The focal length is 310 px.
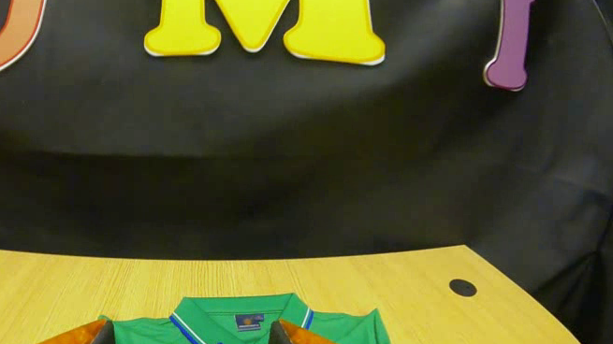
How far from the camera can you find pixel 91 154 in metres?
0.35

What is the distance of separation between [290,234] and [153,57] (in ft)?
1.28

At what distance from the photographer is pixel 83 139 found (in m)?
0.34

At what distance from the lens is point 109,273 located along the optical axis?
33.7 centimetres

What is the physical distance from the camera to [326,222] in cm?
53.7

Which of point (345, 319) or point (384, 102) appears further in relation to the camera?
point (384, 102)

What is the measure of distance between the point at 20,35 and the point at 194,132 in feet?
1.11

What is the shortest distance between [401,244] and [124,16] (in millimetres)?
679

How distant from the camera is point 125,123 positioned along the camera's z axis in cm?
36.3

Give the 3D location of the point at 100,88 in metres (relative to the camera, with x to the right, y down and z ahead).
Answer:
(-0.269, -0.148, 0.333)

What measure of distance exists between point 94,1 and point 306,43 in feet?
1.03

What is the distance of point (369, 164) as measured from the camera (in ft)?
1.75

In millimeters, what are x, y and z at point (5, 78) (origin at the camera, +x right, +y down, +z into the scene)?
(-416, -194, 260)

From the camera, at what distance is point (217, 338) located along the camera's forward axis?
272 mm

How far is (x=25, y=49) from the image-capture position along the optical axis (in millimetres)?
264

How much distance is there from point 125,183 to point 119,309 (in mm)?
218

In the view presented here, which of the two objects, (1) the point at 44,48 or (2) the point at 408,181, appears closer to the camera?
(1) the point at 44,48

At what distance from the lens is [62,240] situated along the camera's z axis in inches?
14.34

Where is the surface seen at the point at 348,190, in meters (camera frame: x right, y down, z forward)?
(0.076, 0.034, 0.535)

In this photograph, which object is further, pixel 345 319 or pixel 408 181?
pixel 408 181

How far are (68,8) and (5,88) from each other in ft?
0.57
